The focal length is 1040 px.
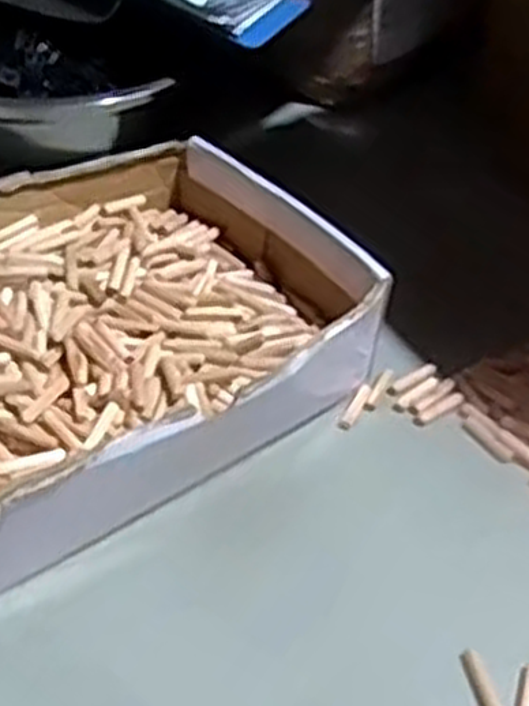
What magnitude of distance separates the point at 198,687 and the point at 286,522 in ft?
0.274

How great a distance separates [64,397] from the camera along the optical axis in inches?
18.05

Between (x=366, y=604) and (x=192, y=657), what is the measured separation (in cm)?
7.4

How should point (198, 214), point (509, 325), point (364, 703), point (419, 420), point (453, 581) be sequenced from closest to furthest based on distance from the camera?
point (364, 703) < point (453, 581) < point (419, 420) < point (198, 214) < point (509, 325)

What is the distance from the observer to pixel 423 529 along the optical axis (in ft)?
1.494

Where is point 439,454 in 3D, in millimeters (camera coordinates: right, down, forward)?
(82, 48, 496)

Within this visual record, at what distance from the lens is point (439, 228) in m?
0.697

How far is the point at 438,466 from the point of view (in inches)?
19.28

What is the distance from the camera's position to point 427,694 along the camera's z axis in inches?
15.66

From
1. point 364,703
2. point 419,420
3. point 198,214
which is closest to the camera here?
point 364,703

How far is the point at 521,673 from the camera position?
410mm

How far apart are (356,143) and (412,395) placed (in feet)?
0.867

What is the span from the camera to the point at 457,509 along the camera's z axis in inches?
18.51

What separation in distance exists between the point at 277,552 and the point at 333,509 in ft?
0.120

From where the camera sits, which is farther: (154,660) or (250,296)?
(250,296)

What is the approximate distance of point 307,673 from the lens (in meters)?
0.396

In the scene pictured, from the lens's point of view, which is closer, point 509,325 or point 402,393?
point 402,393

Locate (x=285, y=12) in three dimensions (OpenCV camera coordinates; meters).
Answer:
(0.012, -0.192, 0.589)

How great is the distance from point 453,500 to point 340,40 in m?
0.368

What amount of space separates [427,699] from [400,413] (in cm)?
15.5

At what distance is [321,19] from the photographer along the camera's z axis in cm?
70.2

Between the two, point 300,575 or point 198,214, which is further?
point 198,214

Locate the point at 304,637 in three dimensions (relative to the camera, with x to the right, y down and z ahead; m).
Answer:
(0.015, 0.111, 0.407)
